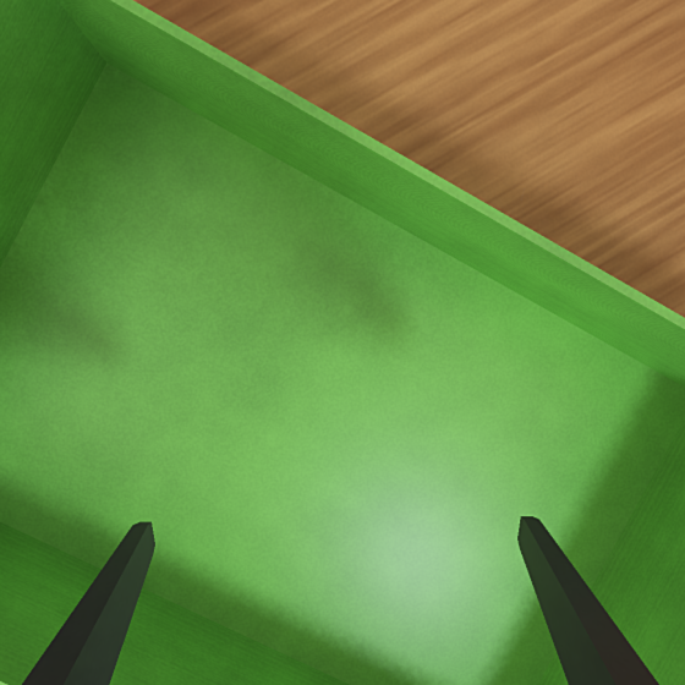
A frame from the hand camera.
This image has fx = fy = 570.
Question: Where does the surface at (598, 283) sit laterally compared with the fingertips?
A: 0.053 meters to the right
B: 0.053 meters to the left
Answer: A: 0.053 meters to the right

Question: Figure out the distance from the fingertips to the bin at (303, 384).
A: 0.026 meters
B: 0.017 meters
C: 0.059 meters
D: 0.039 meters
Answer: C: 0.059 meters

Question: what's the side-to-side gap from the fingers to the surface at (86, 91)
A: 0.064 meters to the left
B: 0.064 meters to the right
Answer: A: 0.064 meters to the left

